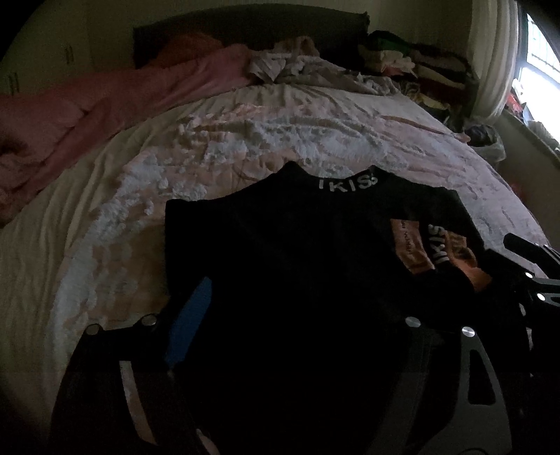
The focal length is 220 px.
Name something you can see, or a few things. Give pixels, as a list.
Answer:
- pink blanket (105, 105)

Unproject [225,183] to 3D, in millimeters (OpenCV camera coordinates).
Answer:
(-69, -51, 266)

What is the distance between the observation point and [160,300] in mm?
163

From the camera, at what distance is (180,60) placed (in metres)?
1.069

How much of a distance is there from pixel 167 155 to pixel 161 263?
24.3 centimetres

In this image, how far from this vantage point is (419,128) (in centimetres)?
51.9

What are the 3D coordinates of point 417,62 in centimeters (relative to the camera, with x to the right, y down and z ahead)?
(106.7, -124.2, 105.0)

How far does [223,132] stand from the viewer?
38.1 centimetres

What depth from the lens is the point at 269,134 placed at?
14.97 inches

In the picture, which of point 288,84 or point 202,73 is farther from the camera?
point 288,84

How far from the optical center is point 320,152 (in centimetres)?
33.2

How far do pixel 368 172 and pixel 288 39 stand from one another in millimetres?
1666

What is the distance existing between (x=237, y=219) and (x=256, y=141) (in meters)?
0.214

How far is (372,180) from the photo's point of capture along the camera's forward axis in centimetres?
27.3

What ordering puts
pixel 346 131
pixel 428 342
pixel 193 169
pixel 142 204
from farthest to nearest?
pixel 346 131
pixel 193 169
pixel 142 204
pixel 428 342

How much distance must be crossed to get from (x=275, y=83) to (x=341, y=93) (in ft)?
0.952

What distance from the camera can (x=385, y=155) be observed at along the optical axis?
0.354 m

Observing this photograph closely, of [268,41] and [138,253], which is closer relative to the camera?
[138,253]
